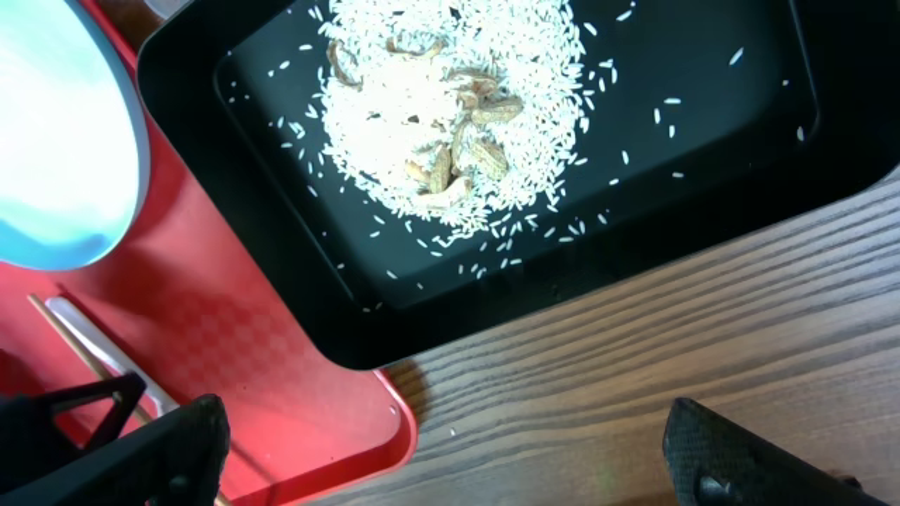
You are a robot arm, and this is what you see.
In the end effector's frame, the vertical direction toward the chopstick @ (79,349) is down.
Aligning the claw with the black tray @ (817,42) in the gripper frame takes 15 centimetres right and 7 centimetres up.
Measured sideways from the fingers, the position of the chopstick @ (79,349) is 28 centimetres left.
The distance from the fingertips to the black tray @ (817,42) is 21 centimetres.
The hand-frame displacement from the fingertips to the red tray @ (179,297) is 18 centimetres left, 8 centimetres down and 19 centimetres forward.
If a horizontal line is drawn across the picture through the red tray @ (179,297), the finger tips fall below it.
